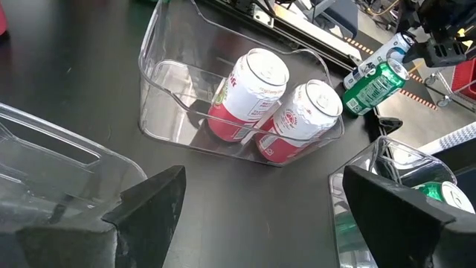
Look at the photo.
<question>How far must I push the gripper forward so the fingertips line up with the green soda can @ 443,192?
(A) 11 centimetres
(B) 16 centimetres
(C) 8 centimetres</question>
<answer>(B) 16 centimetres</answer>
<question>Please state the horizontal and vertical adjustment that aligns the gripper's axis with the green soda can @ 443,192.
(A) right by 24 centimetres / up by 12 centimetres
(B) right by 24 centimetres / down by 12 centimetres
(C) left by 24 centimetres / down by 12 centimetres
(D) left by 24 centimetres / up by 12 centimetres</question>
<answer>(B) right by 24 centimetres / down by 12 centimetres</answer>
